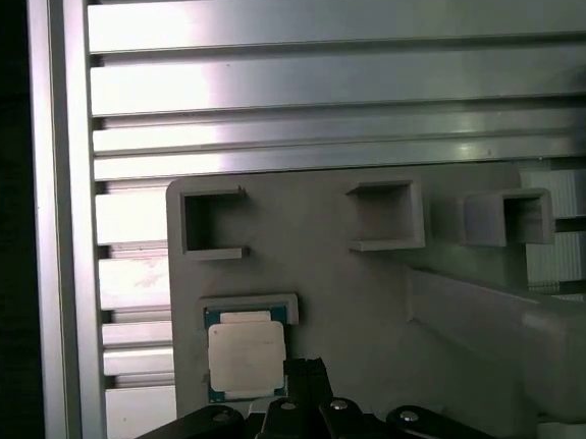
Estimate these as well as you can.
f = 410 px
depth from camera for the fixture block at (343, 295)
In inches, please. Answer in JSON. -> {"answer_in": 9.7}
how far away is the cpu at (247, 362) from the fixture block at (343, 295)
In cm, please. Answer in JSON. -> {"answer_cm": 6.9}
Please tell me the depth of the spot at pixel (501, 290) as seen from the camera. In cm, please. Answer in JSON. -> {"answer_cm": 15.4}
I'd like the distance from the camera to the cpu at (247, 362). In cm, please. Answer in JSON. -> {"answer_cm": 22.6}
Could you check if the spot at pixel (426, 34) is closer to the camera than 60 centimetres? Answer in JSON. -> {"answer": true}
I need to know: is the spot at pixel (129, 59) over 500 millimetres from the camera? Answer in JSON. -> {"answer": false}
